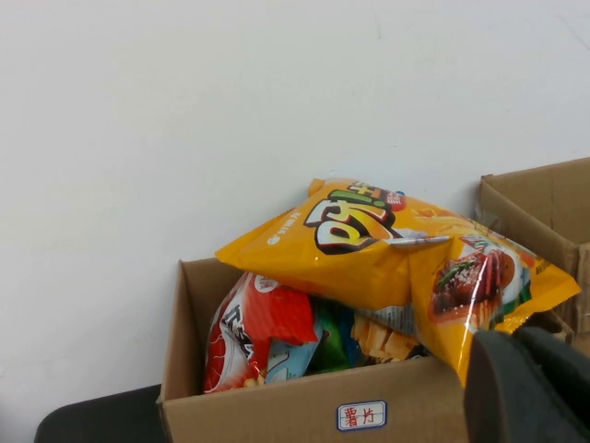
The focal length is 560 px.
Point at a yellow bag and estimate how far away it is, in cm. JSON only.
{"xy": [365, 246], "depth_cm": 41.4}
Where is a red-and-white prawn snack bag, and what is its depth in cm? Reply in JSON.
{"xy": [261, 311], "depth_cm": 45.2}
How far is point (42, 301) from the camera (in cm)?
57.4
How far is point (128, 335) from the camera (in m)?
0.61
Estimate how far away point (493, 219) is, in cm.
60.5
